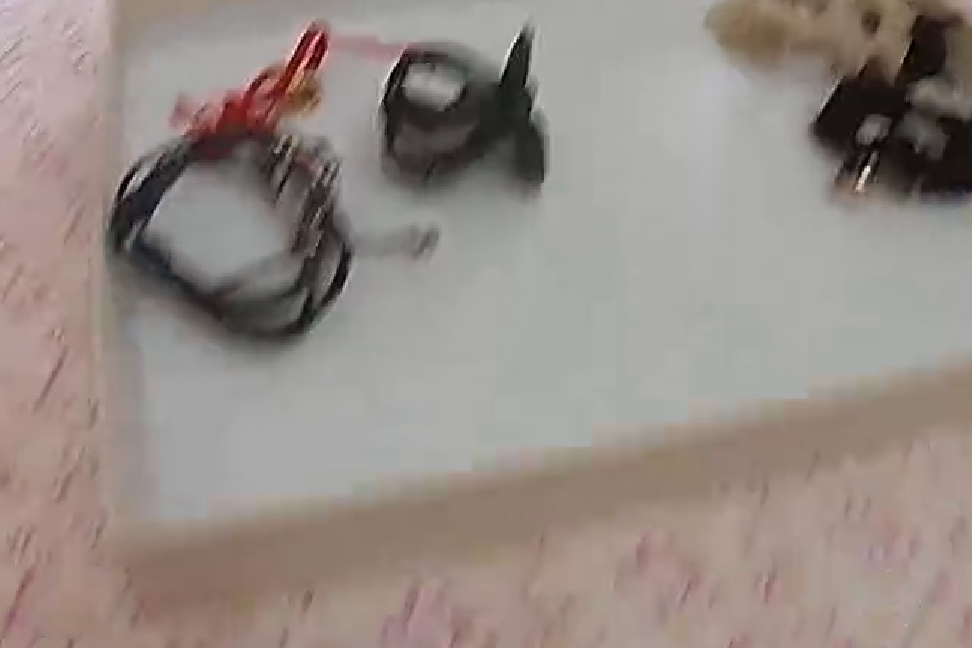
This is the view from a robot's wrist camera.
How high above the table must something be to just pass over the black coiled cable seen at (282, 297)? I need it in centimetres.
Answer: Roughly 2.1cm.
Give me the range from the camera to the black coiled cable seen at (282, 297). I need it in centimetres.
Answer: Roughly 23.9cm.
